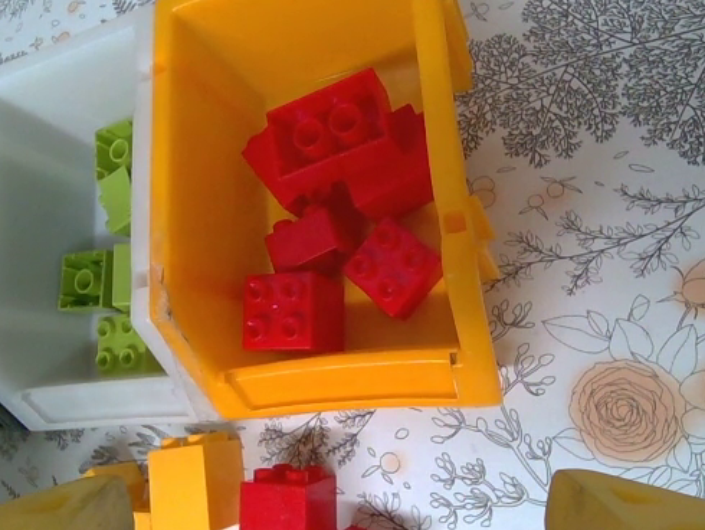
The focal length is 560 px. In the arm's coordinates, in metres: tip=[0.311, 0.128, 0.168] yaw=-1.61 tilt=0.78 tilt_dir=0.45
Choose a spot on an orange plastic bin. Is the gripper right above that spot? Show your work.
Orange plastic bin: at (299, 26)
Going straight down, the gripper lands at: (492, 447)
Error right in the picture ≈ -0.059 m
Error up in the picture ≈ 0.179 m
Picture right, in the arm's axes = (cos(yaw), sin(yaw)) = (cos(-1.61), sin(-1.61)) = (-0.039, -0.999)
Picture up, in the arm's axes = (-sin(yaw), cos(yaw)) = (0.999, -0.039)
Move = error right · picture right + error up · picture up = -0.059 · (-0.039, -0.999) + 0.179 · (0.999, -0.039) = (0.181, 0.052) m
Target = tip + move = (0.311, 0.128) + (0.181, 0.052) = (0.492, 0.180) m
Length of the move = √(0.181² + 0.052²) = 0.188 m
Lined up (within 0.02 m)? 0.188 ≥ 0.02, so no
